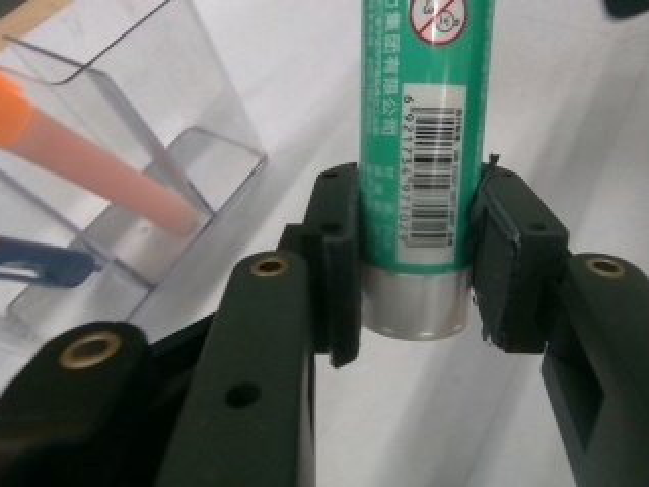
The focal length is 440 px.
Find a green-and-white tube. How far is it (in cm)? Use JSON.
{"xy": [426, 35], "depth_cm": 8.3}
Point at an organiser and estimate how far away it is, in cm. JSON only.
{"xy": [145, 98], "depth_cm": 15.0}
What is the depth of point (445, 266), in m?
0.098
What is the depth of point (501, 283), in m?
0.087
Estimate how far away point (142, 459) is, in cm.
5.9
